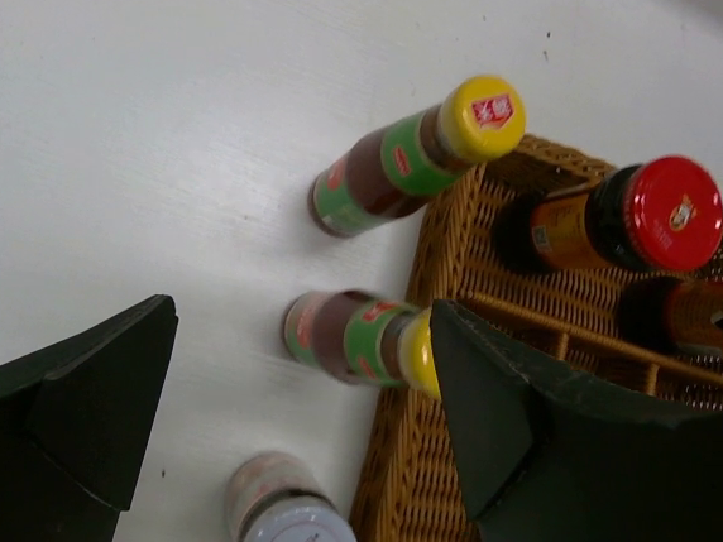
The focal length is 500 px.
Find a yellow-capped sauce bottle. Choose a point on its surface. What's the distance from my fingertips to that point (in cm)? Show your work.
Where the fingertips would meet: pixel (299, 309), depth ~ 14.9 cm
Yellow-capped sauce bottle: pixel (407, 161), depth ~ 23.1 cm
Ahead = object depth - fingertip depth = 23.1 - 14.9 = 8.2 cm
Right of the fingertips ~ 4.7 cm
Down from the fingertips ~ -6.0 cm
Straight-line distance = sqrt(ahead**2 + right**2 + down**2) = sqrt(8.2**2 + 4.7**2 + (-6.0)**2) = 11.2 cm
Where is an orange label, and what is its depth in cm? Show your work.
Pixel: (561, 243)
Edges: (554, 199), (576, 268)
Apparent size = sqrt((576 - 554)**2 + (268 - 199)**2) = 72 px
Real size ~ 4.9 cm
Depth = focal length * real size / apparent size = 500 * 4.9 / 72 = 34.0 cm
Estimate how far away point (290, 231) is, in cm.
36.1
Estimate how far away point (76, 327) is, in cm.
31.8
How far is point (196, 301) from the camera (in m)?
0.340
